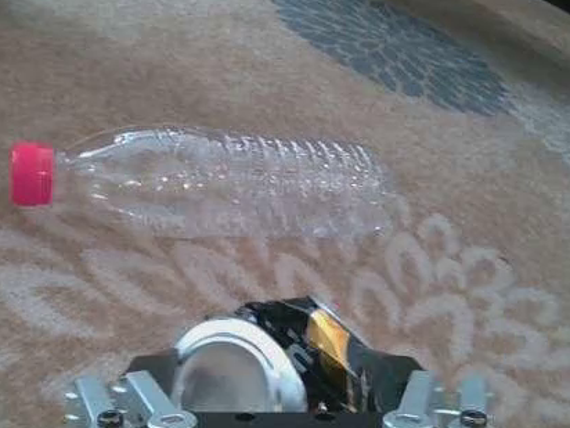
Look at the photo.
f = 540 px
From this vantage point, how far off is the red cap at x=32, y=175 in cm? Reply in plain English.

It's about 26.0 cm away.

What's the range from the camera to point x=349, y=130 in cm? Reply in plain English.

Around 51.4 cm.

In this picture, how far from the camera is point x=276, y=129 in cm? Reply in plain English.

Somewhere near 46.4 cm.

Is the distance from the camera to point x=216, y=108 greater than the distance to point x=152, y=250? Reply YES or NO.

YES.

